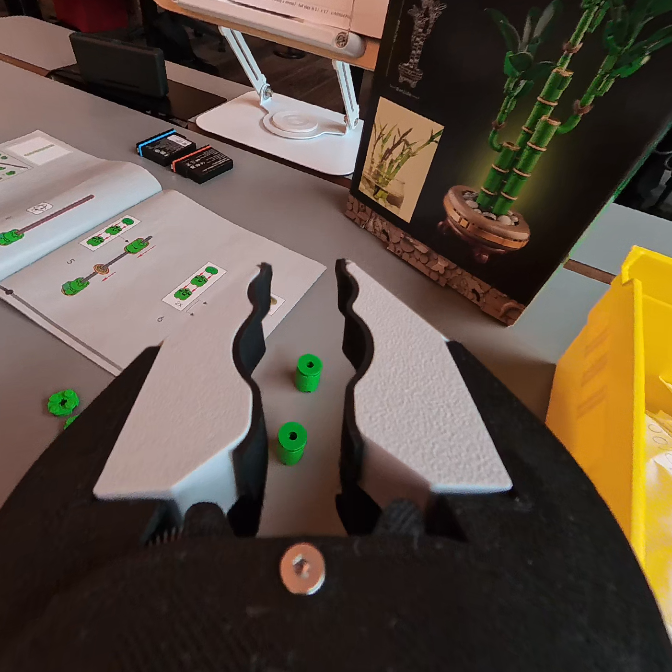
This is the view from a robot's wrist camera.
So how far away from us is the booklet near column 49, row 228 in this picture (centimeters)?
~29.5 cm
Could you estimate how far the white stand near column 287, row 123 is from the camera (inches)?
~18.9 in
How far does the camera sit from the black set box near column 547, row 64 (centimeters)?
~21.5 cm
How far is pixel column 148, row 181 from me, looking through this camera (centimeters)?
~35.7 cm
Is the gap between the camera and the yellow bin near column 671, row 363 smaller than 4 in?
no
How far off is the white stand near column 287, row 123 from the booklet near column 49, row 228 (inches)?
~12.5 in
